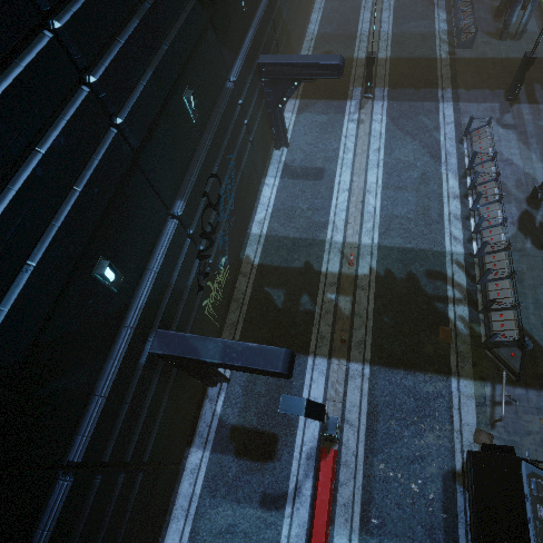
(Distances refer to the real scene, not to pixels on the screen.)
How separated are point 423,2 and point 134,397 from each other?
96.9 feet

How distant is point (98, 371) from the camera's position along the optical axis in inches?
315

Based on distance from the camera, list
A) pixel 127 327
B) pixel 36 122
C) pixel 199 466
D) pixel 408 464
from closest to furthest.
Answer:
pixel 36 122, pixel 127 327, pixel 408 464, pixel 199 466

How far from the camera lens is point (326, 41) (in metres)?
22.5

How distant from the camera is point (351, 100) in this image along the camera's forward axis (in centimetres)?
1951

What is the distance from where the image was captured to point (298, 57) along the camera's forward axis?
14042 mm

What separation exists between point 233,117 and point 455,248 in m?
10.4

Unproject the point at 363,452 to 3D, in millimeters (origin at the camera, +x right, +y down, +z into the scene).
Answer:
(3008, 5799, 11872)

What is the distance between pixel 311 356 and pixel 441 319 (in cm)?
511

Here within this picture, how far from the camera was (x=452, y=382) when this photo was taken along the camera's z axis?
40.3 feet

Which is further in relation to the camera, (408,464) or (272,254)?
(272,254)

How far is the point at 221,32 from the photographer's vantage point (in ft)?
37.4

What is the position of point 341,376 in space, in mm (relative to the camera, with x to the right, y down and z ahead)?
(2530, 3720, 12987)

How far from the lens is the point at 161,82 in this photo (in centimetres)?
829

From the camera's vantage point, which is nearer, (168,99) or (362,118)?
(168,99)

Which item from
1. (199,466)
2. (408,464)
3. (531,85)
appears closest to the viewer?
(408,464)

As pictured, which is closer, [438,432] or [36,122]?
[36,122]

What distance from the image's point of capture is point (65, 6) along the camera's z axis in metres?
5.71

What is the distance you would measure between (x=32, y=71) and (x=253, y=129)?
423 inches

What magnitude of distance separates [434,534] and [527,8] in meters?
25.6

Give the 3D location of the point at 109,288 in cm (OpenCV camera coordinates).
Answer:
(-344, 33, 795)

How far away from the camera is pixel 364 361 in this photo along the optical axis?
13101 mm

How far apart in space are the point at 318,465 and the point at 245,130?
1229 centimetres
